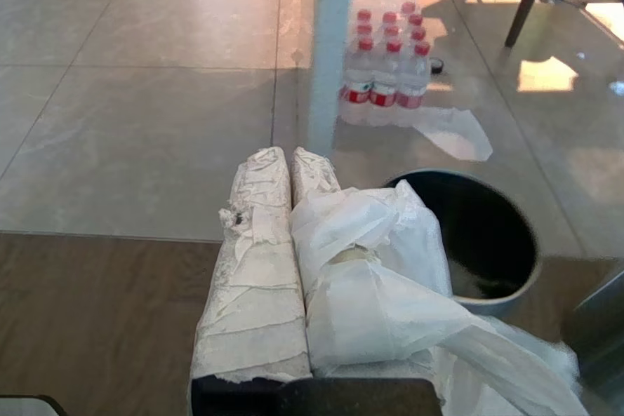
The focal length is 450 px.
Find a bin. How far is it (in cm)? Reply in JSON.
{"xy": [471, 236], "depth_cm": 63.6}
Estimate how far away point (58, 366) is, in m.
0.757
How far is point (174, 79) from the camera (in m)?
1.319
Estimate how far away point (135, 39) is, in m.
1.485
